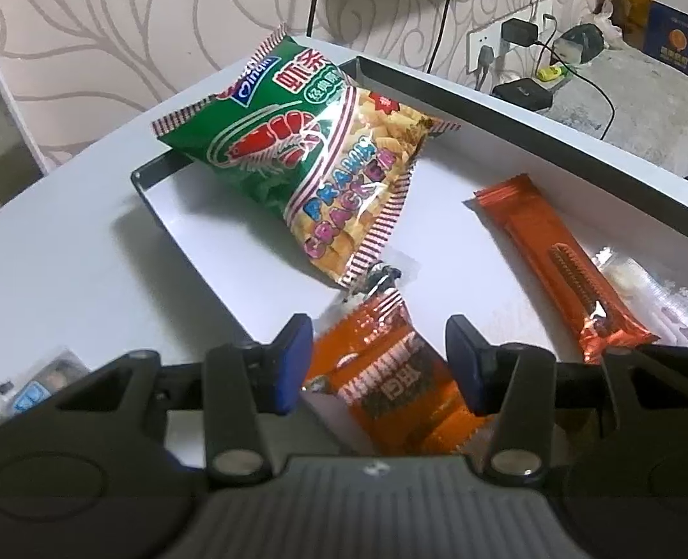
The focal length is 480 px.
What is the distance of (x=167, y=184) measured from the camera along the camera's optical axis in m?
0.255

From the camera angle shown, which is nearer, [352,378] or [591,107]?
[352,378]

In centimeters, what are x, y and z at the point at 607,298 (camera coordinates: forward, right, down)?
(17.8, 11.0, 1.1)

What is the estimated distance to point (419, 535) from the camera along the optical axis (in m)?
0.049

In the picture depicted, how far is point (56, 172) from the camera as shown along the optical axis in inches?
13.21

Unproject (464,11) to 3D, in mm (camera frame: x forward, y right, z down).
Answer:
(733, 213, -476)

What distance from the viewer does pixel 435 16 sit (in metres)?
0.699

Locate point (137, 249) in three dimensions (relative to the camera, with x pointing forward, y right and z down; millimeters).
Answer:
(264, -123, -15)

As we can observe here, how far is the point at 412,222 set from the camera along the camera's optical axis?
243 millimetres

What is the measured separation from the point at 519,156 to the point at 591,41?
1057 millimetres

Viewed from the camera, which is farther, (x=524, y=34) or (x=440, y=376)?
(x=524, y=34)

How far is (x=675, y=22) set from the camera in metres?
0.864

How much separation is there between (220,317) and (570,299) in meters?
0.160

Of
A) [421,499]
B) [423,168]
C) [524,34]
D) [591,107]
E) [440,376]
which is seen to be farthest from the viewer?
[591,107]

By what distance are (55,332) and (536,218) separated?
26.4cm

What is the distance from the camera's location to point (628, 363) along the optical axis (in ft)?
0.283

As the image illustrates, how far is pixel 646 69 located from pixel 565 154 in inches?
43.15

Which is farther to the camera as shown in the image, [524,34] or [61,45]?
[524,34]

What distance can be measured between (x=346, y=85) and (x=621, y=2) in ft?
4.536

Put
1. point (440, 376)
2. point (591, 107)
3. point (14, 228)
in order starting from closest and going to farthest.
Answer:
point (440, 376), point (14, 228), point (591, 107)

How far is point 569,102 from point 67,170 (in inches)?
37.73

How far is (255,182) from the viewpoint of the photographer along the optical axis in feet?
0.761

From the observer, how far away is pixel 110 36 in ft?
1.349
